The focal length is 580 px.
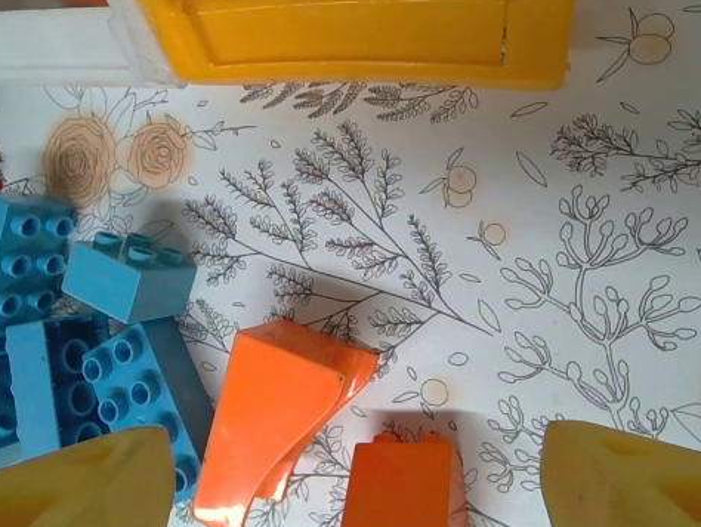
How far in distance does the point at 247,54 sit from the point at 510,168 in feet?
0.289

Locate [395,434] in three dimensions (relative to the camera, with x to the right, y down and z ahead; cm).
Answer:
(1.5, 5.7, 19.6)

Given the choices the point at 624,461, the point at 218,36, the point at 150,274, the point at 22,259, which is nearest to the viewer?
the point at 624,461

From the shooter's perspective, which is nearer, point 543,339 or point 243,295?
point 543,339

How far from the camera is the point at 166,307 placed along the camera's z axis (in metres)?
0.213

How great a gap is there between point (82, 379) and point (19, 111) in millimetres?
123

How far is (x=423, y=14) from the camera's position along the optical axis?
5.72 inches

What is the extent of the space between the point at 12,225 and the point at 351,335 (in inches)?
5.31

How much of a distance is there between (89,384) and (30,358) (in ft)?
0.084

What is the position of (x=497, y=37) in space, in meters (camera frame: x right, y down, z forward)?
(0.037, -0.057, 0.143)

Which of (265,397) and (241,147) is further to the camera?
(241,147)

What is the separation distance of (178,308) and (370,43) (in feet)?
0.404

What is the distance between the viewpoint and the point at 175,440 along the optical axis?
0.670 ft

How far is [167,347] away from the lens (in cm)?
21.5

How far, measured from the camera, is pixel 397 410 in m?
0.196

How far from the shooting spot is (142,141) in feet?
0.750

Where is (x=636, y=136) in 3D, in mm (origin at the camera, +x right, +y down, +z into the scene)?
(84, -37, 166)

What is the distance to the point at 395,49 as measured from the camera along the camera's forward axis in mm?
155

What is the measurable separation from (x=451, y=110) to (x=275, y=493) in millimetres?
146

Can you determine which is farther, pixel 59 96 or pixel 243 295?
pixel 59 96

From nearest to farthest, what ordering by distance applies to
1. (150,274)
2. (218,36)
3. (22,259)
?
(218,36), (150,274), (22,259)

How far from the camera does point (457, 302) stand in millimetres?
187

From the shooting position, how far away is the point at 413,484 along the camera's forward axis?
17.3 cm
